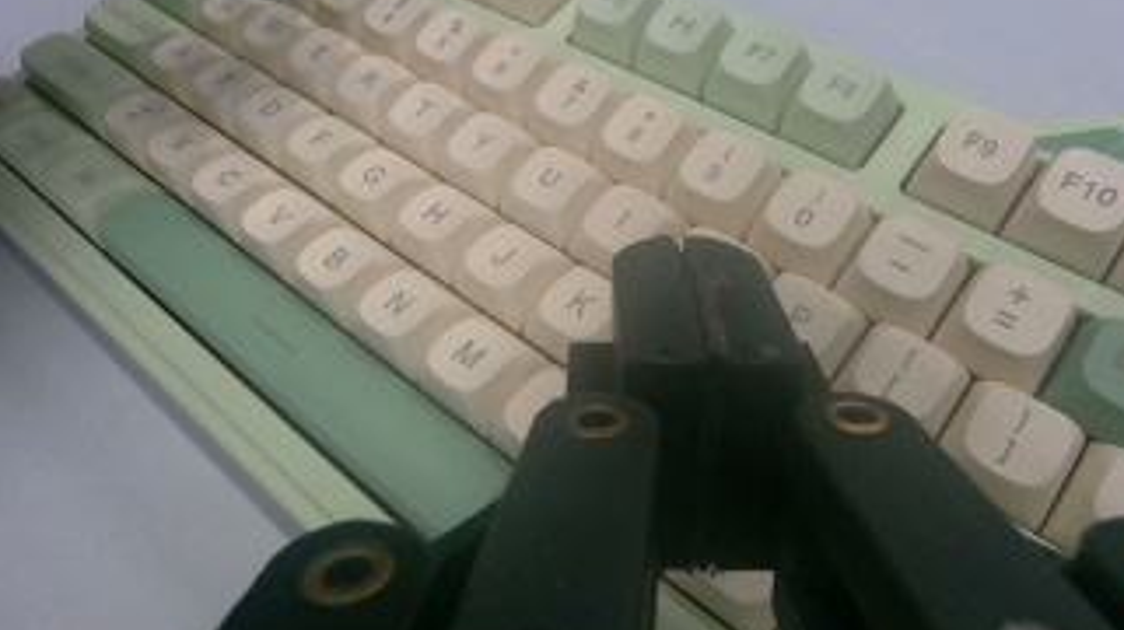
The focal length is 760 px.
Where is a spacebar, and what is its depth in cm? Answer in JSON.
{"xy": [407, 453], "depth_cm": 12.7}
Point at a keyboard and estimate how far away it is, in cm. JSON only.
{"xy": [323, 180], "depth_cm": 16.2}
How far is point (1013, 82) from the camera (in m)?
0.198
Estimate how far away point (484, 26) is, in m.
0.175
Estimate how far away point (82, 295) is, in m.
0.162
